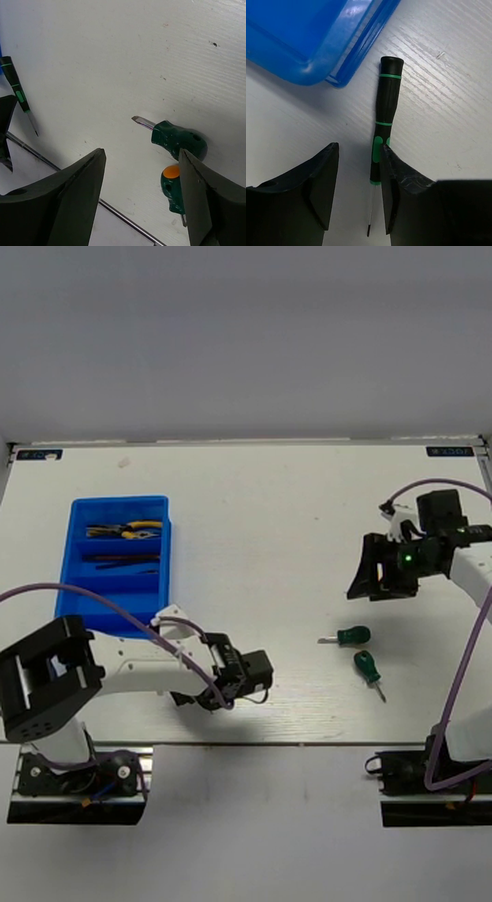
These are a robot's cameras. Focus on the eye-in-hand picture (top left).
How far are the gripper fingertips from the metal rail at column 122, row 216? 25.7 cm.
